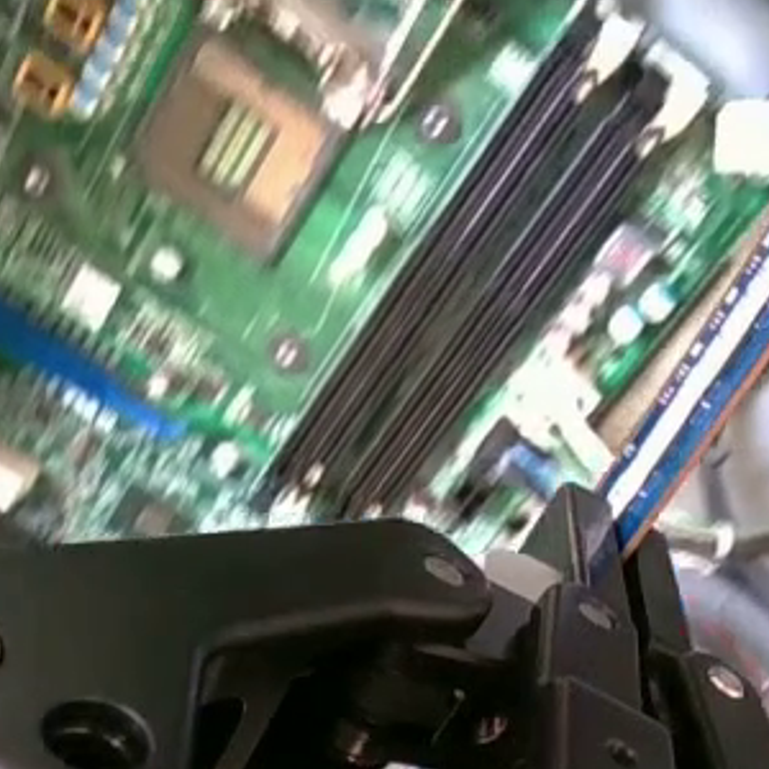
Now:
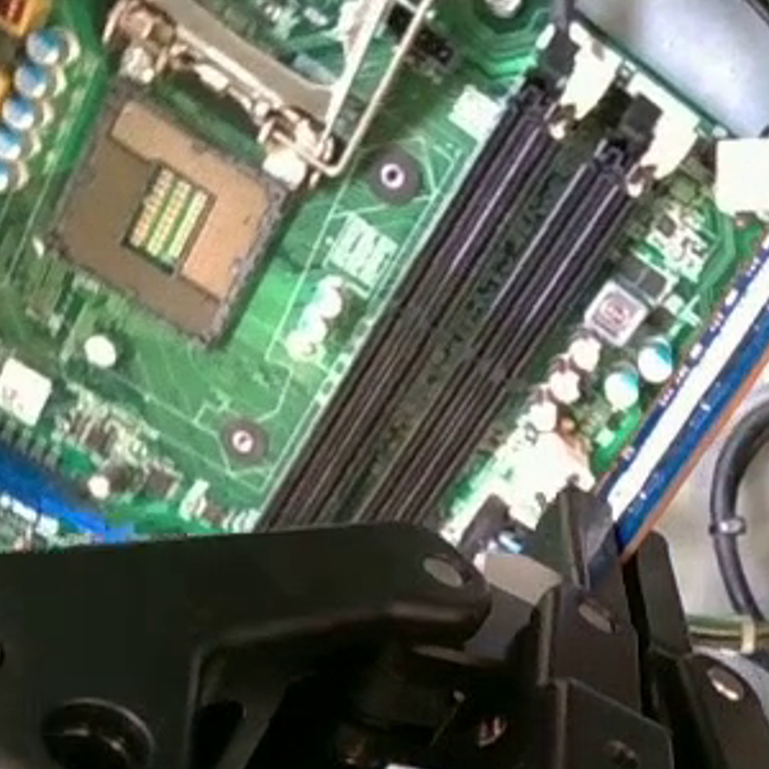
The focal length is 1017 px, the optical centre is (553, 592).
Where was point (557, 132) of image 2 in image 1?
[581, 92]
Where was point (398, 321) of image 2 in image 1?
[431, 254]
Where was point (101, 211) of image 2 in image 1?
[175, 138]
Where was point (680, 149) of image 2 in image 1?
[686, 114]
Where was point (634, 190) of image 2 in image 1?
[645, 149]
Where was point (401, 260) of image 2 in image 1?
[437, 198]
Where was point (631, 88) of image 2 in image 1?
[648, 57]
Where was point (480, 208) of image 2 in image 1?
[510, 157]
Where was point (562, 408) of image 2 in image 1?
[573, 337]
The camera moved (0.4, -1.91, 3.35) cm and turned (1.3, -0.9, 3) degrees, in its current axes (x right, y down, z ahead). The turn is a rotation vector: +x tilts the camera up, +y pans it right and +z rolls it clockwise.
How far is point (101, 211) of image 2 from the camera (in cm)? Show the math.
In image 1: (175, 138)
Lens distortion: small
Without the rotation = (175, 138) rotated by (-1.3, 0.9, -3) degrees = (174, 188)
Shift in x = 174 - 101 = 73 px
Pixels from centre = 174 - 553 = -379 px
Depth = (focal length × move right - pixels from centre × move ahead) / shift = (1017 × 0.4 - (-379) × 3.35) / 73 = (406.8 - (-1269.65)) / 73 = 1676.45 / 73 = 23.0 cm
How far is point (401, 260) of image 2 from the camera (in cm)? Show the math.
In image 1: (437, 198)
Lens distortion: small
Without the rotation = (437, 198) rotated by (-1.3, 0.9, -3) degrees = (434, 231)
Shift in x = 434 - 401 = 33 px
Pixels from centre = 434 - 553 = -119 px
Depth = (focal length × move right - pixels from centre × move ahead) / shift = (1017 × 0.4 - (-119) × 3.35) / 33 = (406.8 - (-398.65)) / 33 = 805.45 / 33 = 24.4 cm
